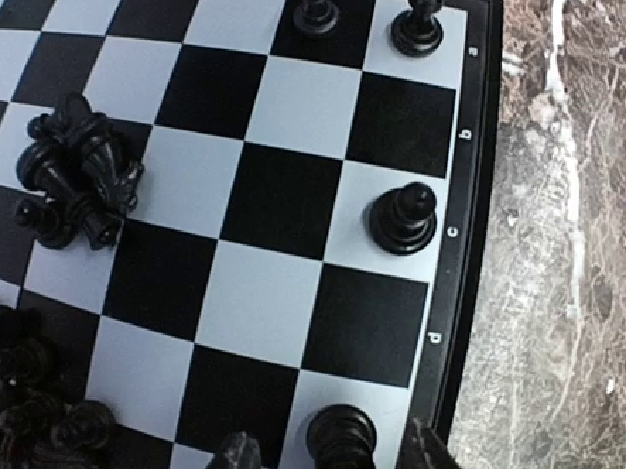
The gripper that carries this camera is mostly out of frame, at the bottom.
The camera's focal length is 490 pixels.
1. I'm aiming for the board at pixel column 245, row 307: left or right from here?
I'm going with left.
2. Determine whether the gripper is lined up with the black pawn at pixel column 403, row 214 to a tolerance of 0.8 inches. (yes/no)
no
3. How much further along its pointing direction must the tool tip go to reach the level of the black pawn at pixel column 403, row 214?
6 centimeters more.
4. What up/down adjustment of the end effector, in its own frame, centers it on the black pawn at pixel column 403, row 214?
Move 3 centimeters up.
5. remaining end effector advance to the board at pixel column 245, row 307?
Approx. 5 centimeters.
